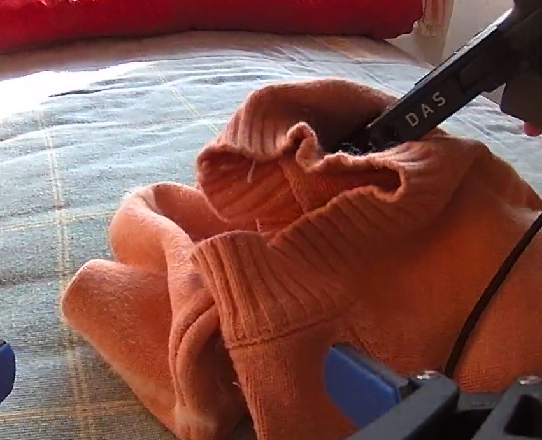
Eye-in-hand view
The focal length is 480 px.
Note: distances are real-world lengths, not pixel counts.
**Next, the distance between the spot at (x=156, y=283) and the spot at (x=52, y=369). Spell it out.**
Seven centimetres

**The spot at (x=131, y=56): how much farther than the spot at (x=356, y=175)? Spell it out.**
Forty-five centimetres

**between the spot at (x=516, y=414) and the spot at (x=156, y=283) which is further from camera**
The spot at (x=156, y=283)

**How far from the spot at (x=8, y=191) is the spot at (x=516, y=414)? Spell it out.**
Thirty-five centimetres

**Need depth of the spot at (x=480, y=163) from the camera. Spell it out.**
Twenty-one centimetres

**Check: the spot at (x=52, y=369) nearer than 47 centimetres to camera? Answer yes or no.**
Yes

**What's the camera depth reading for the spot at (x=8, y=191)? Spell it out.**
Thirty-two centimetres

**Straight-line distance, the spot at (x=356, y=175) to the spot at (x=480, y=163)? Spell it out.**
Eight centimetres

